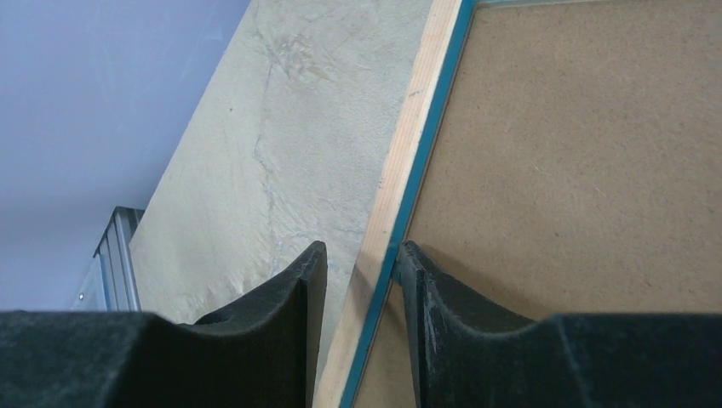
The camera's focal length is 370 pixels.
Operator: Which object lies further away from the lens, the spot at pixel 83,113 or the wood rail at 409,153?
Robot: the spot at pixel 83,113
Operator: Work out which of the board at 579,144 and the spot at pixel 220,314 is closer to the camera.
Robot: the spot at pixel 220,314
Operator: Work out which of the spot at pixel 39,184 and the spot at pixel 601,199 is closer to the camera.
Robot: the spot at pixel 601,199
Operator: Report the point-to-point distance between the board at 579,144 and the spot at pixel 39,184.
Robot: 18.1 in
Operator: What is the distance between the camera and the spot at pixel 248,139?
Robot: 10.4 in
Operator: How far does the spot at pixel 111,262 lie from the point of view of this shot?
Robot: 16.8 in
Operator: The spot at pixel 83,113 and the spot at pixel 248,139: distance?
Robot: 7.3 in
